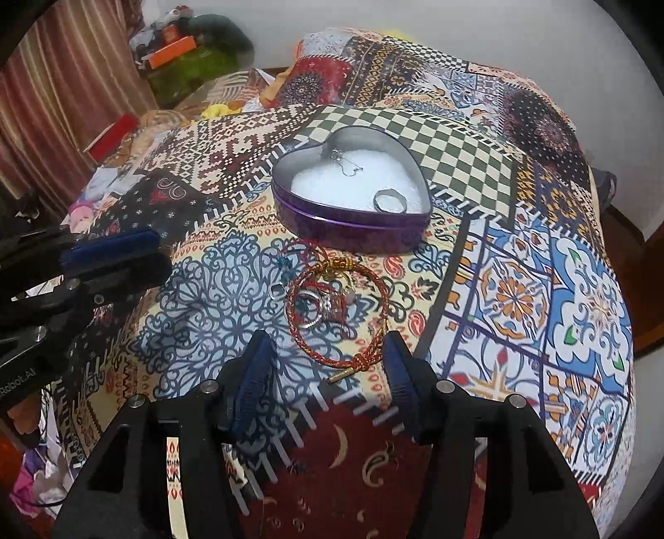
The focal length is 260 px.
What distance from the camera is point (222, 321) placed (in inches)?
5.09

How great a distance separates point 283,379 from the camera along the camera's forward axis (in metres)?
0.110

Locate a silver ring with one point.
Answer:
(389,202)

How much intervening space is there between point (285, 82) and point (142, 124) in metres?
0.675

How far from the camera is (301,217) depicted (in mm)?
143

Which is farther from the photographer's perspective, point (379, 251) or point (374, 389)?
point (379, 251)

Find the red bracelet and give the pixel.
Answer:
(353, 357)

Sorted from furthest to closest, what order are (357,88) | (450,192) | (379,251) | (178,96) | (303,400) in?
1. (178,96)
2. (357,88)
3. (450,192)
4. (379,251)
5. (303,400)

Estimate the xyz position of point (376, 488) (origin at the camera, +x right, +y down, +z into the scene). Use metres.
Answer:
(0.021, 0.086, 0.075)

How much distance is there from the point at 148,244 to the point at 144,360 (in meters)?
0.067

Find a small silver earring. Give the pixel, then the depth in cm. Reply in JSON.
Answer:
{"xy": [345, 164], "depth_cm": 16.9}

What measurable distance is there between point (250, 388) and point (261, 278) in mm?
72

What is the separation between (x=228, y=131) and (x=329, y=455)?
0.303 meters

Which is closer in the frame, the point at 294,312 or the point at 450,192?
the point at 294,312

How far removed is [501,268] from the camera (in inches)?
5.66

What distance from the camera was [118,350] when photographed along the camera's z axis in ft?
0.392

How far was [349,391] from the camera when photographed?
0.348ft

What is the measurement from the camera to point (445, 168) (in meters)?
0.190

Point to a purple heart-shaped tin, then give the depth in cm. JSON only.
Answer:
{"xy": [353, 222], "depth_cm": 13.6}

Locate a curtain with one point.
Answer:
(62, 83)

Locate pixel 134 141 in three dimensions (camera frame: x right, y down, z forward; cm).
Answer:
(-67.0, -47.0, 63.0)

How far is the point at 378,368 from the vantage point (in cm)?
11.4
